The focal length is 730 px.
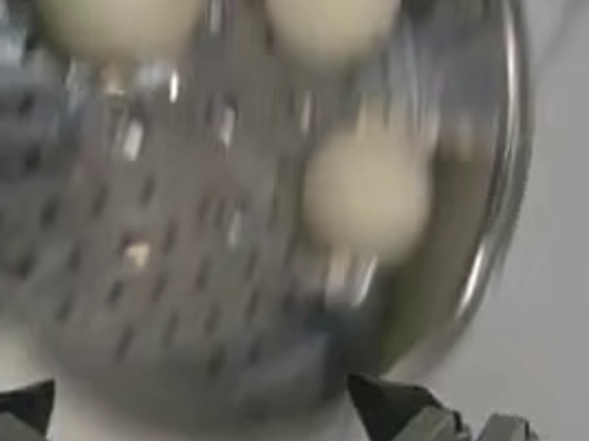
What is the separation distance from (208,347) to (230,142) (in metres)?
0.105

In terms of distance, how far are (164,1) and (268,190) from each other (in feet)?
0.398

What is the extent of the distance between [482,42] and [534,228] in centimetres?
28.1

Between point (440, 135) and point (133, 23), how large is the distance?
0.192m

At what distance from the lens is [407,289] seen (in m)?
0.401

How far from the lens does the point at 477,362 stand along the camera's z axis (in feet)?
1.955

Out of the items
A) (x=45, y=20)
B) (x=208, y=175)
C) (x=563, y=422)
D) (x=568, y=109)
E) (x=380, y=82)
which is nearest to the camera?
(x=45, y=20)

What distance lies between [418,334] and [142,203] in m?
0.153

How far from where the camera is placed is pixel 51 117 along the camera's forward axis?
317 millimetres

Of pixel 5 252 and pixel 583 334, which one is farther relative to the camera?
pixel 583 334

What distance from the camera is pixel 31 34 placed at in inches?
12.18

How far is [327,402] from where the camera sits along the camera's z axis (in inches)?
14.69

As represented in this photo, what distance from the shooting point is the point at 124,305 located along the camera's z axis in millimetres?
341

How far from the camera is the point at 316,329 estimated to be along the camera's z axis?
40.7 cm

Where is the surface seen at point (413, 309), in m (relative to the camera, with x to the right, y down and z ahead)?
(0.060, 0.046, 0.392)

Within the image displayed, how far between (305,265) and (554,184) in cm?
33.6

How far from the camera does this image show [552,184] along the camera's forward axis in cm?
65.9

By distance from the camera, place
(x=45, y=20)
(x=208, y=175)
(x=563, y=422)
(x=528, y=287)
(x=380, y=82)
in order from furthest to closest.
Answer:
(x=528, y=287)
(x=563, y=422)
(x=380, y=82)
(x=208, y=175)
(x=45, y=20)

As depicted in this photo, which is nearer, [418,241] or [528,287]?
[418,241]

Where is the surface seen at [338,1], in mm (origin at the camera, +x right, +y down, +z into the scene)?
(20, -109, 370)

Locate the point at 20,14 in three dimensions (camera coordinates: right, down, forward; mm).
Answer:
(-120, -91, 306)

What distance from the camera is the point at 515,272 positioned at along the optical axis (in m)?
0.625

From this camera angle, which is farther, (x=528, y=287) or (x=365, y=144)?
(x=528, y=287)
